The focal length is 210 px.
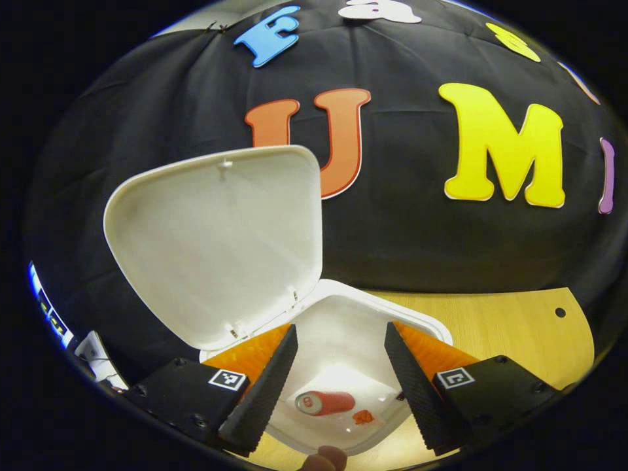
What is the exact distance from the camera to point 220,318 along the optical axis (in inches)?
6.14

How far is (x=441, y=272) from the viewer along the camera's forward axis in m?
0.431

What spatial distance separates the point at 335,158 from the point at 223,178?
1.111 ft

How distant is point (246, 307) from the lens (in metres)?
0.177

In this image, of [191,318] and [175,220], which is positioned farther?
[191,318]

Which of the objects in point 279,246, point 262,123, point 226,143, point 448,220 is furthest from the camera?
point 226,143

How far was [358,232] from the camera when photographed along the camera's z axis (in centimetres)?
46.8

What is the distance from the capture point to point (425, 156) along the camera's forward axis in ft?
1.112

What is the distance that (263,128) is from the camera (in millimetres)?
451

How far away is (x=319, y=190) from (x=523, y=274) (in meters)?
0.593

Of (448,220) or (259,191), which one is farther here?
(448,220)

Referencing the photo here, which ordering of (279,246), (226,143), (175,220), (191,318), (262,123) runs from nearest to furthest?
(175,220), (191,318), (279,246), (262,123), (226,143)

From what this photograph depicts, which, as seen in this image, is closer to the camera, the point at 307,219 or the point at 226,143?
the point at 307,219

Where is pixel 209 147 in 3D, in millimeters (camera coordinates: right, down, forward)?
(-322, -293, 517)

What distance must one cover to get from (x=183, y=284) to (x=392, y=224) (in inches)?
15.97

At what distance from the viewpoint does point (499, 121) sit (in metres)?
0.227

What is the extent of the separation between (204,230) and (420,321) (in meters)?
0.211

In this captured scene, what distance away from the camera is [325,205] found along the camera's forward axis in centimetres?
47.1

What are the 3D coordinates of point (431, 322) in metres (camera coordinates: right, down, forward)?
(0.113, 0.099, 0.166)

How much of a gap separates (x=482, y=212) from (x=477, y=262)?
0.472ft

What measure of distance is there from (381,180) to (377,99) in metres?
0.207

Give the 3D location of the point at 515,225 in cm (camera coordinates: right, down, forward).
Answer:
(43.2, -3.0, 29.7)

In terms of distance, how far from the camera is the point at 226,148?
505mm
